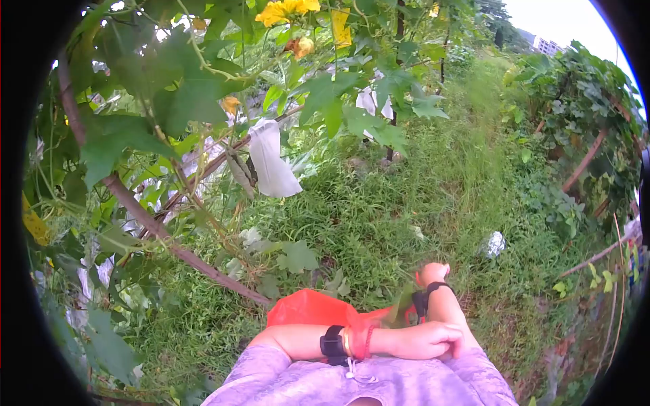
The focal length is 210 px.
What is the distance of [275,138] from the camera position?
613mm

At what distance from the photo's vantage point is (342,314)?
0.981 feet

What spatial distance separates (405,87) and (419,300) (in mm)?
653

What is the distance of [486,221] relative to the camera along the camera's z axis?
1418 mm

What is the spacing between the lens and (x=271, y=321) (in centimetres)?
43.4

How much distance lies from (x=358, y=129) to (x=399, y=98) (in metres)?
0.192

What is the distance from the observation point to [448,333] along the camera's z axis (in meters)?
0.216

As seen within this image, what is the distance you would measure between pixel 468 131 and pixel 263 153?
2.676m

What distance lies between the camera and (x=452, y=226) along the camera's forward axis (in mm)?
1535

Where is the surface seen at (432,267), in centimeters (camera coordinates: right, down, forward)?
(28.0, 20.5, 55.7)

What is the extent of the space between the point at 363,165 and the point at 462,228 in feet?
3.082

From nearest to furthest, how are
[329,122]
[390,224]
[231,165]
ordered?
1. [231,165]
2. [329,122]
3. [390,224]

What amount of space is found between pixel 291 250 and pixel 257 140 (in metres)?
0.518

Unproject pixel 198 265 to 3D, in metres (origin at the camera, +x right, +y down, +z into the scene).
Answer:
(-0.403, 0.192, 0.474)

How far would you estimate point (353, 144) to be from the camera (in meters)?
1.676

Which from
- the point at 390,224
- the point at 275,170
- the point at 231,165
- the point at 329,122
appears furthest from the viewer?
the point at 390,224

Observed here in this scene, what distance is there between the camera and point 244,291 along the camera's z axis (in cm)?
69.0

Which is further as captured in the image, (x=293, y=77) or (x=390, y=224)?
(x=390, y=224)

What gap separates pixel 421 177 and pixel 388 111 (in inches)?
33.46

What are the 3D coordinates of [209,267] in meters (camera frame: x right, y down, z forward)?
(-0.396, 0.209, 0.520)

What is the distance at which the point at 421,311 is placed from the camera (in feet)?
1.417

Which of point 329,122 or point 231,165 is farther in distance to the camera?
point 329,122

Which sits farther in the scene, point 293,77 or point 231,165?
point 293,77
